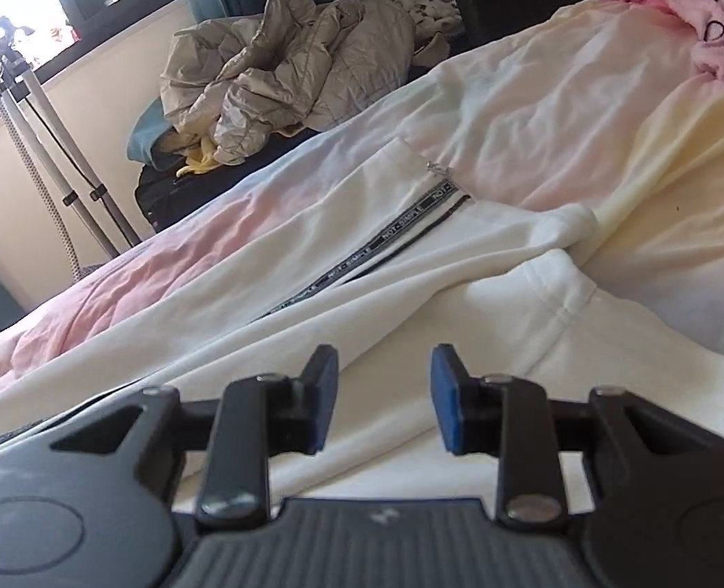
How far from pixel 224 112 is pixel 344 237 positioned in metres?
0.820

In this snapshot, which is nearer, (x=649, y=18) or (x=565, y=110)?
(x=565, y=110)

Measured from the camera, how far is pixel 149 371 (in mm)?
407

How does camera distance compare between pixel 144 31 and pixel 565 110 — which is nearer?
pixel 565 110

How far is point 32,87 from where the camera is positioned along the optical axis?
1044 mm

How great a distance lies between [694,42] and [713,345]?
42.2 cm

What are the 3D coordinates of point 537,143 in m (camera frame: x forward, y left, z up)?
(0.422, -0.155, 0.130)

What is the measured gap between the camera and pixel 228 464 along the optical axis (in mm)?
71

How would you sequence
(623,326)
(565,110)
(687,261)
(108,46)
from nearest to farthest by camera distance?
(623,326), (687,261), (565,110), (108,46)

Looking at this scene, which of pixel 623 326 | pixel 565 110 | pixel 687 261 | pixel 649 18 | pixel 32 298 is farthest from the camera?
pixel 32 298

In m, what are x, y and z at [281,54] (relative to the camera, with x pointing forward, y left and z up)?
(1.104, 0.194, 0.556)

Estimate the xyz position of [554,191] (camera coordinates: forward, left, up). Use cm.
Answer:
(38.0, -15.2, 7.9)

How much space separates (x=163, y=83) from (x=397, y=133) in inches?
38.74

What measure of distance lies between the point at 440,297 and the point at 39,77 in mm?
1701

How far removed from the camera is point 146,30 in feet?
4.509

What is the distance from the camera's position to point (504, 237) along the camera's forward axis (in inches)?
12.61

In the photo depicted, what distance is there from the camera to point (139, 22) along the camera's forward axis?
1.359 metres

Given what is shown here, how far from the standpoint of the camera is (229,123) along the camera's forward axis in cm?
108.1

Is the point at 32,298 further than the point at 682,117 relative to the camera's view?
Yes

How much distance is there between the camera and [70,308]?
19.69 inches

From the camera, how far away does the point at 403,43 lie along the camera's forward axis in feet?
3.510

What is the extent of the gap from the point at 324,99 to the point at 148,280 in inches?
28.46

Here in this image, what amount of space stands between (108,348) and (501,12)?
0.955 metres
